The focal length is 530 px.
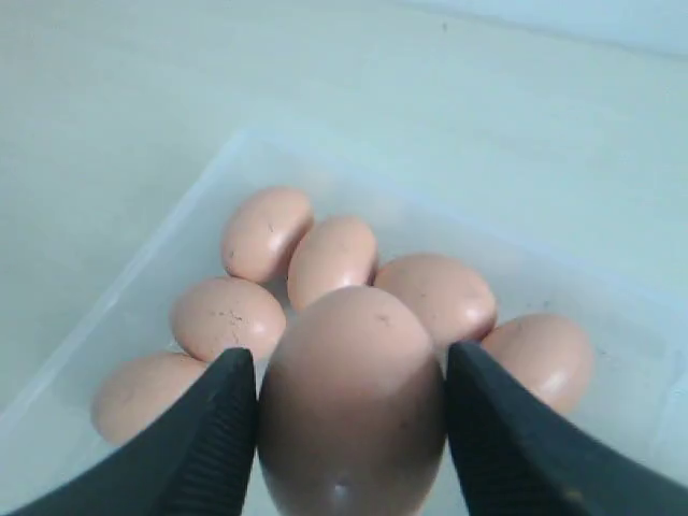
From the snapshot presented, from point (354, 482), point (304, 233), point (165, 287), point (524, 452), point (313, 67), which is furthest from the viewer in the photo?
point (313, 67)

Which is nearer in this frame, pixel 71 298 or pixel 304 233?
pixel 304 233

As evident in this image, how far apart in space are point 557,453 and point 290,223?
0.205m

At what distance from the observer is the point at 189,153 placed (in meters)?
0.353

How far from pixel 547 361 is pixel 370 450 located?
132 mm

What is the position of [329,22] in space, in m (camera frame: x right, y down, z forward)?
(-0.009, -0.158, 0.388)

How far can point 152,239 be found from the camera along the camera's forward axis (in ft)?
1.071

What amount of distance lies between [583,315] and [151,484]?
24.4 centimetres

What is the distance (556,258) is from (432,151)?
0.315 feet

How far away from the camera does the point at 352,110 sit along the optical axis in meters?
0.347

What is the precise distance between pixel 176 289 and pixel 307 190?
9.6 centimetres

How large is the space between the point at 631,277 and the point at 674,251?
2.7 cm

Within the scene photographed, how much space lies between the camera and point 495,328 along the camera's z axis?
0.734ft

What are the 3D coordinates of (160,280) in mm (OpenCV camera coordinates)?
(-106, 24, 312)

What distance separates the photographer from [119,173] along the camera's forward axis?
0.355 meters

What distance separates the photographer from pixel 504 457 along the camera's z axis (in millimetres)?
82

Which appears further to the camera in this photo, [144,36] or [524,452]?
[144,36]

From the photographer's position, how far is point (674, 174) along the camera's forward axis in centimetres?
29.2

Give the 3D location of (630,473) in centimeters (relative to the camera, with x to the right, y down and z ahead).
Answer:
(3.7, 3.0, 6.8)

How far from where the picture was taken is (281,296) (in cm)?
28.3

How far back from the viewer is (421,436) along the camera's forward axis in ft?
0.336

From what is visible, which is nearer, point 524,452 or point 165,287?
point 524,452

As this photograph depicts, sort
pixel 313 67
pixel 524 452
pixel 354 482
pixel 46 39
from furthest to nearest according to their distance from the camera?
pixel 46 39, pixel 313 67, pixel 354 482, pixel 524 452
